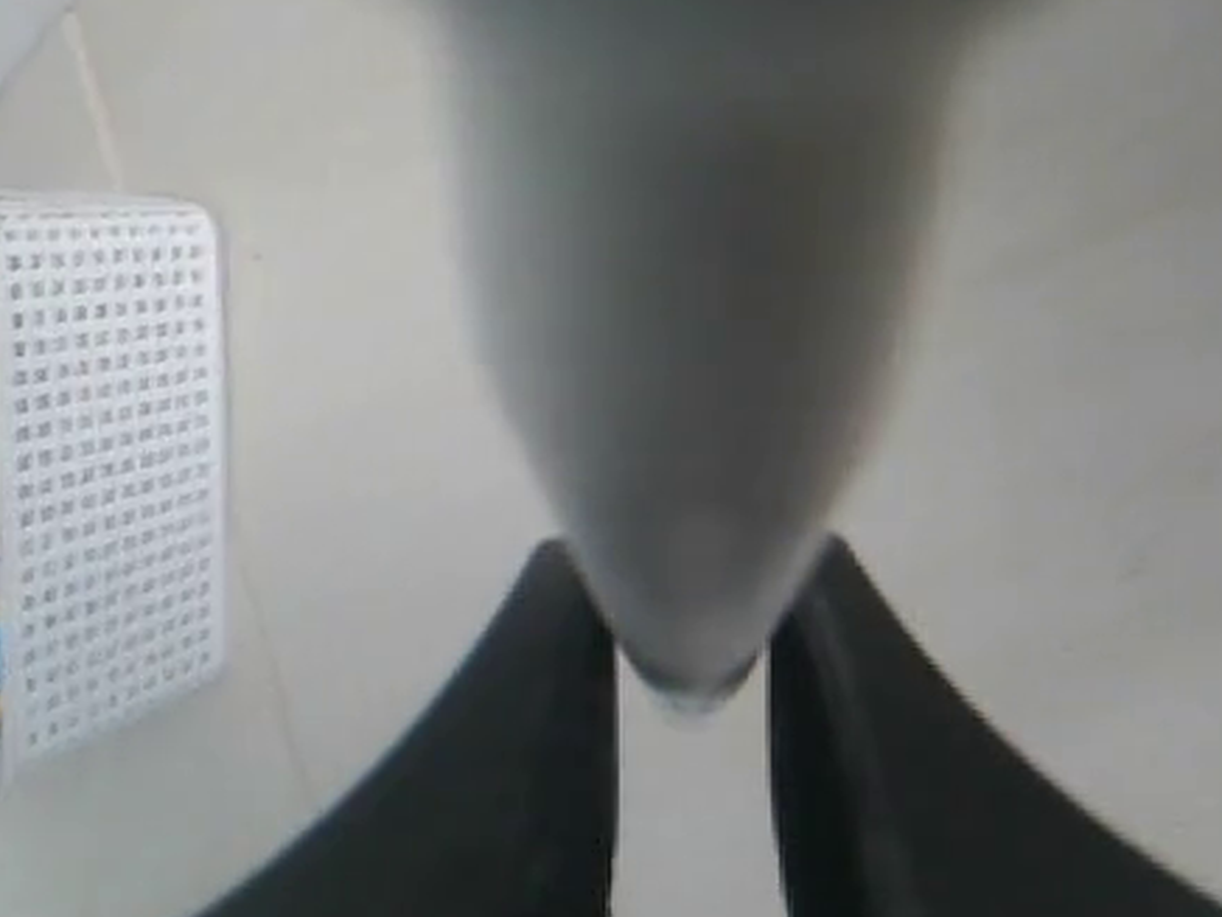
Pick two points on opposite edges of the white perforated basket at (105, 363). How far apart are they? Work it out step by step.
Real size ≈ 19.8 cm
Opposite edges: (98, 201), (119, 725)
Size in the image = √((119 - 98)² + (725 - 201)²) = 524 px
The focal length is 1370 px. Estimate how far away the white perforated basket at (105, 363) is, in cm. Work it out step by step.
Depth = focal length × real size / size in the image = 1370 × 19.8 / 524 = 51.8 cm
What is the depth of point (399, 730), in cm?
49.0
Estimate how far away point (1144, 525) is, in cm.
30.6
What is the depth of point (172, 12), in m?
0.551
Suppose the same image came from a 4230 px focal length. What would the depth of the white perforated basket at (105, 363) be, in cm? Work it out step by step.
Depth = focal length × real size / size in the image = 4230 × 19.8 / 524 = 159.8 cm
